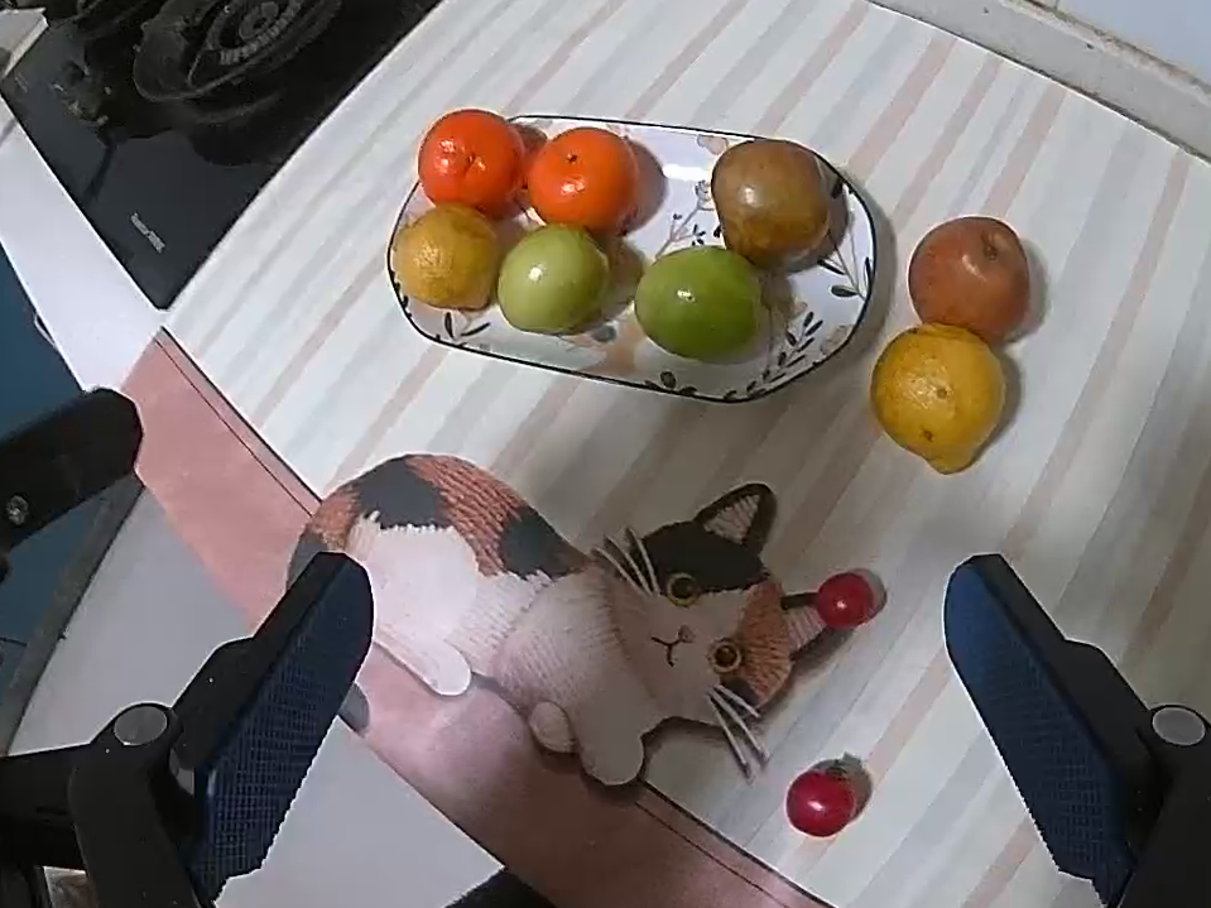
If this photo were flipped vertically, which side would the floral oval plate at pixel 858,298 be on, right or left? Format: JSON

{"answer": "right"}

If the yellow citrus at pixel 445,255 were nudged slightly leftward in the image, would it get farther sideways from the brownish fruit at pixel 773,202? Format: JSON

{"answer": "yes"}

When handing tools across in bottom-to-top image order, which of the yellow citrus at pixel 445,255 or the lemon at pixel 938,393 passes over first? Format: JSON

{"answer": "the lemon"}

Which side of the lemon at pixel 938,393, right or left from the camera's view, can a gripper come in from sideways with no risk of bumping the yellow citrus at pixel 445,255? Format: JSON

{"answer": "right"}

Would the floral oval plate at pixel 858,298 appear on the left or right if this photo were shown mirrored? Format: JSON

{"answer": "left"}

